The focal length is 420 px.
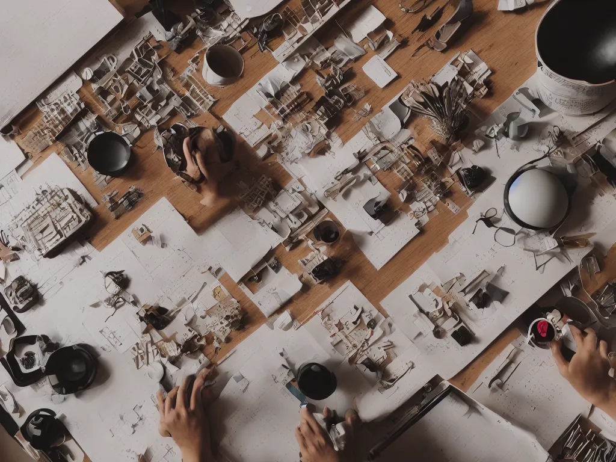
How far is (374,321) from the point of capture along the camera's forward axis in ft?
3.11

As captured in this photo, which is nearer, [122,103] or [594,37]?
[594,37]

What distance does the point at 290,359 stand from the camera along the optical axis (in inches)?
37.9

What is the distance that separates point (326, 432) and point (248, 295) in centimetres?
35

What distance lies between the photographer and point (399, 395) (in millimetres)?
931

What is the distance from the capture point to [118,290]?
99 cm

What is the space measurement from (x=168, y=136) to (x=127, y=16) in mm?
330

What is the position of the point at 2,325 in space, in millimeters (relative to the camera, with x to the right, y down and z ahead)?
(-753, 232, 1029)

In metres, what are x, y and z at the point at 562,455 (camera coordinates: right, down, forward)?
(0.55, 0.48, 0.90)

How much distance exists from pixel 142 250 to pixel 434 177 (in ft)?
2.31

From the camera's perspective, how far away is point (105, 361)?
1.00 m

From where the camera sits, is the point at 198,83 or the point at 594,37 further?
the point at 198,83

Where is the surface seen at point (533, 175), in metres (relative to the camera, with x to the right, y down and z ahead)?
(0.47, -0.12, 0.88)

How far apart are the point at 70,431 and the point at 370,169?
3.09 ft

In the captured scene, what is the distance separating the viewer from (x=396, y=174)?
37.8 inches

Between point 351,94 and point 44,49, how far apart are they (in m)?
0.76

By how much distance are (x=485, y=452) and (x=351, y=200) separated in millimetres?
624

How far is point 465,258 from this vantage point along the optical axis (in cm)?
94

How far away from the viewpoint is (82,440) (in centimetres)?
99

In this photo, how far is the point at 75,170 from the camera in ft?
3.35
